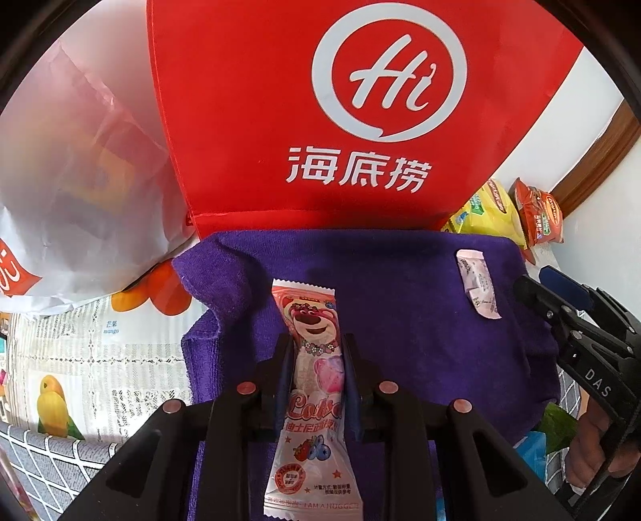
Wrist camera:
Please tell me the depth of point [152, 173] as seen from the camera.
A) 25.9 cm B) 13.5 cm
B
Looking at this photo, what's the depth of point [194, 294]?
A) 13.5 cm B) 9.4 cm
A
Is it more than 30 cm from the camera to point [277, 190]?
A) No B) Yes
A
How far off is point [481, 257] from whoever took this picture?
A) 22.9 cm B) 41.9 cm
A
Of point [332, 435] and point [514, 221], which sits deeper in the scene?
A) point [332, 435] B) point [514, 221]
B
Does point [148, 367] sit beyond the 7.3 cm mark from the camera?
A) No B) Yes
B
